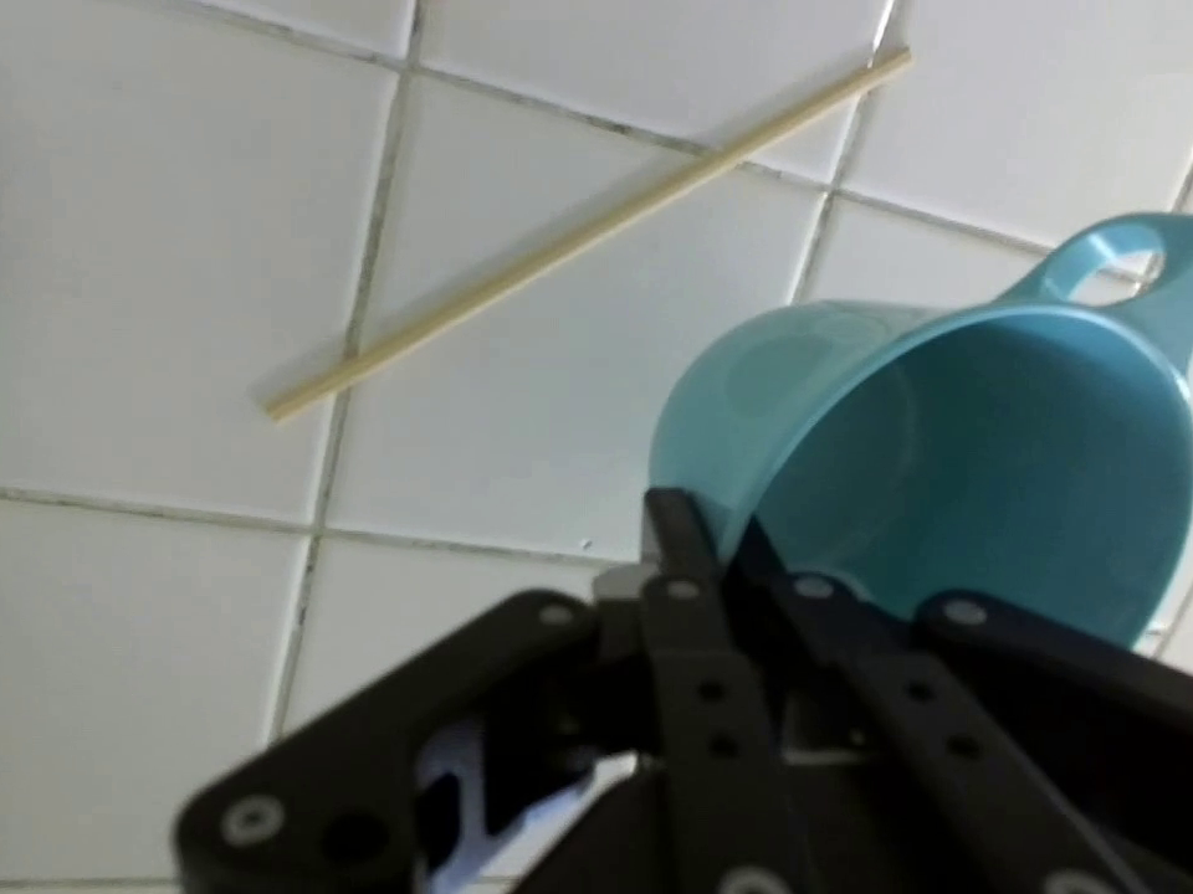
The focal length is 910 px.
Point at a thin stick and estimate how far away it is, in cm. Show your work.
Location: (713, 165)
Endpoints: (269, 415), (908, 53)
Apparent size = sqrt((908 - 269)**2 + (415 - 53)**2) = 734 px
Physical size ~ 18.2 cm
Distance = focal length * physical size / apparent size = 910 * 18.2 / 734 = 22.6 cm
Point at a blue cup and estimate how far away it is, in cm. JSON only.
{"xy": [952, 448], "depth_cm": 20.0}
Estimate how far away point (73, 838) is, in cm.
24.4
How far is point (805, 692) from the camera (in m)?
0.113
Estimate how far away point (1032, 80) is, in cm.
24.0
